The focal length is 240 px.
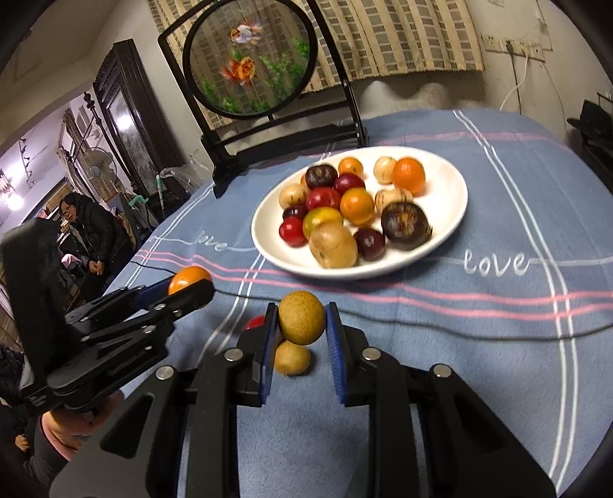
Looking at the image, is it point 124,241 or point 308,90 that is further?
point 124,241

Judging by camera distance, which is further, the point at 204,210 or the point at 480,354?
the point at 204,210

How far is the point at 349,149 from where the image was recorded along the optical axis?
0.444m

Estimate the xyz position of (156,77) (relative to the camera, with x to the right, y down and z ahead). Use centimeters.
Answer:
(-98.3, -115.3, 101.6)

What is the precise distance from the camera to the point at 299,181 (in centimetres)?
34.8

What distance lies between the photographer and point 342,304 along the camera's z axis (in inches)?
7.66

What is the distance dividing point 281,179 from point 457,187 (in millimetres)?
307

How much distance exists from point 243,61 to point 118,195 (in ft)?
5.860

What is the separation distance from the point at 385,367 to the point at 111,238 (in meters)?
1.861

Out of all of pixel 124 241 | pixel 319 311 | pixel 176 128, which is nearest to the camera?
pixel 319 311

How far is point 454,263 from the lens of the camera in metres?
0.175

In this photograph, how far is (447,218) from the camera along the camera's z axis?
195mm

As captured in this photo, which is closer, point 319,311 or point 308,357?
point 319,311

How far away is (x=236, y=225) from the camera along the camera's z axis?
357mm

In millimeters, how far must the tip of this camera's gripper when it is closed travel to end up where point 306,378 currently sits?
66

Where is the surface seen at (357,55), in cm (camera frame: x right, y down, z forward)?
(21.8, -79.3, 69.8)

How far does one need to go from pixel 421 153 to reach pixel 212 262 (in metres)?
0.323

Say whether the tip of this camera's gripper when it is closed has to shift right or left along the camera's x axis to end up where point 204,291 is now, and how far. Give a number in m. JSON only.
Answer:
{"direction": "left", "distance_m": 0.075}

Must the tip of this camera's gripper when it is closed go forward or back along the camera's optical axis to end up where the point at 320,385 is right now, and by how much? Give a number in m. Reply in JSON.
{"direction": "forward", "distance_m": 0.021}

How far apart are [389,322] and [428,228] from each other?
0.295 feet

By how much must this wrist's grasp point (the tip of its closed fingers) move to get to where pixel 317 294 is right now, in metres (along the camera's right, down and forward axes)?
(0.012, 0.003, 0.083)

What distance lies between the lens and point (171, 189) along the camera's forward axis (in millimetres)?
1389

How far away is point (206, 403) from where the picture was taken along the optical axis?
0.169 ft

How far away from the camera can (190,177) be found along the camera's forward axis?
109.8 cm

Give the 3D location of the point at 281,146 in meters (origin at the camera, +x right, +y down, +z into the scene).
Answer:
(-0.048, -0.225, 0.475)

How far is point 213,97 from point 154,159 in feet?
3.959

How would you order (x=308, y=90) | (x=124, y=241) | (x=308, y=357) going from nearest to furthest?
(x=308, y=357), (x=308, y=90), (x=124, y=241)
